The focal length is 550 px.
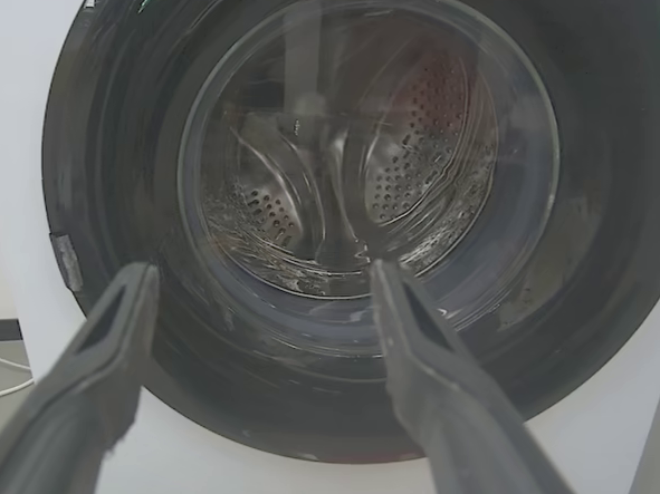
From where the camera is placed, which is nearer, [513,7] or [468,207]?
[513,7]

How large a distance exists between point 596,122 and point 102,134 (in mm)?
365

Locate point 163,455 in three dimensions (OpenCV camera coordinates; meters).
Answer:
(-0.168, 0.211, 0.542)

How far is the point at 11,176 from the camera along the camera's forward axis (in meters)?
0.41

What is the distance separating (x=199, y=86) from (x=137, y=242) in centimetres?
13.3

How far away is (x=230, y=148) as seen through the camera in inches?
18.45

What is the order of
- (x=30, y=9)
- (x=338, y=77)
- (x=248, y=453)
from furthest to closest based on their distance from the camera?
(x=248, y=453) > (x=338, y=77) > (x=30, y=9)

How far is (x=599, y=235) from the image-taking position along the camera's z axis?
0.46 meters

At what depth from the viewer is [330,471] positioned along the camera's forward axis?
57.2 centimetres

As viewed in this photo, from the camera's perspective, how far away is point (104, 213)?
411mm

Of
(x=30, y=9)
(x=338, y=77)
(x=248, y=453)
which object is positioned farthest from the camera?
(x=248, y=453)

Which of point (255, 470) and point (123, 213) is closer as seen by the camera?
point (123, 213)

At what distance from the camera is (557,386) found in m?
0.49

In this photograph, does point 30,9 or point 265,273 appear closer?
point 30,9

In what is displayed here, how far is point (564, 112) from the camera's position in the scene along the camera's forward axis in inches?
16.84

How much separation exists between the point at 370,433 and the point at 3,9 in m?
0.46

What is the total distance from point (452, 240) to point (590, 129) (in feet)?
0.53

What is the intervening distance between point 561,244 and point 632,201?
6.1cm

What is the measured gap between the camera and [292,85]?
0.45 m

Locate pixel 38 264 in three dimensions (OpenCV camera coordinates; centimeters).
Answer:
(-24.6, 1.5, 44.4)

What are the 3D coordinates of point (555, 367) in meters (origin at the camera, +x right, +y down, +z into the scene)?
(0.191, 0.103, 0.488)

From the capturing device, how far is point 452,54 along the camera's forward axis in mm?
452

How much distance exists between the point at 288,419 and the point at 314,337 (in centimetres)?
7.8
